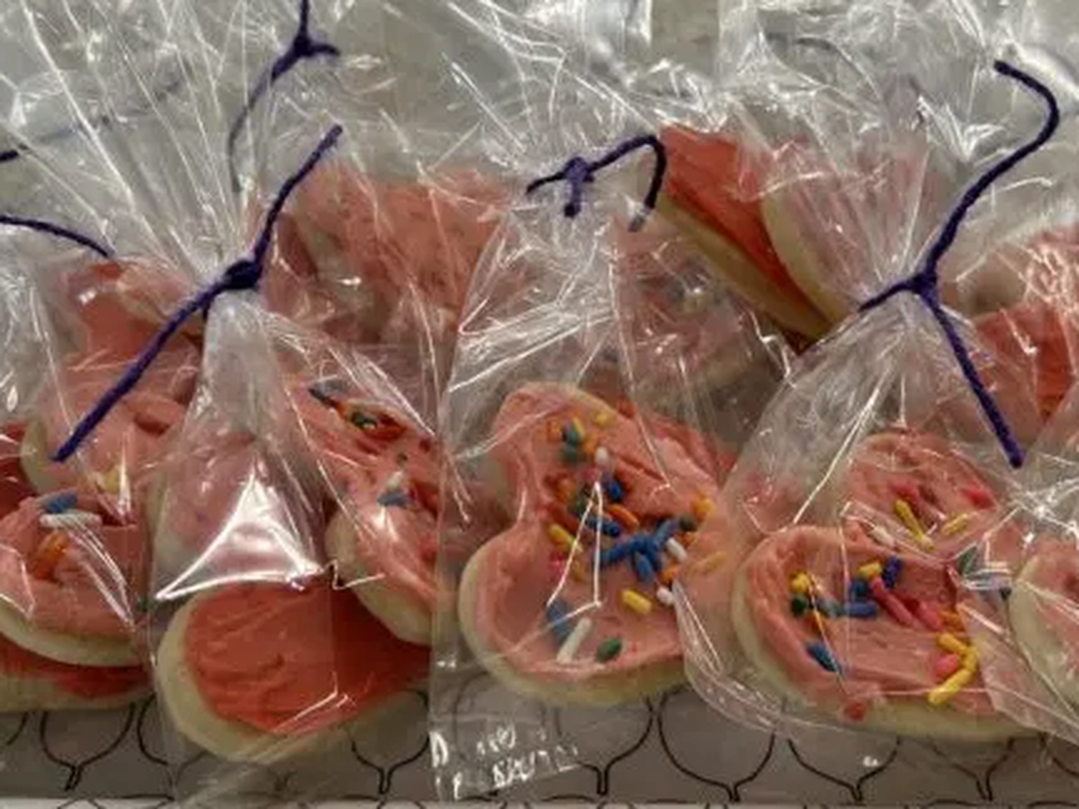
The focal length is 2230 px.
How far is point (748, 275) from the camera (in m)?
0.493
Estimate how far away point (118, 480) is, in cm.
43.8
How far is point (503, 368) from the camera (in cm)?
46.1
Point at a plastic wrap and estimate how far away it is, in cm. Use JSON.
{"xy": [528, 255], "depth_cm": 47.8}
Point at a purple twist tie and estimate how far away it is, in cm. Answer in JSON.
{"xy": [942, 245], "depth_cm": 46.6}
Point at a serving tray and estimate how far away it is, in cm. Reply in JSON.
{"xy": [790, 780], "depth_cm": 41.8}
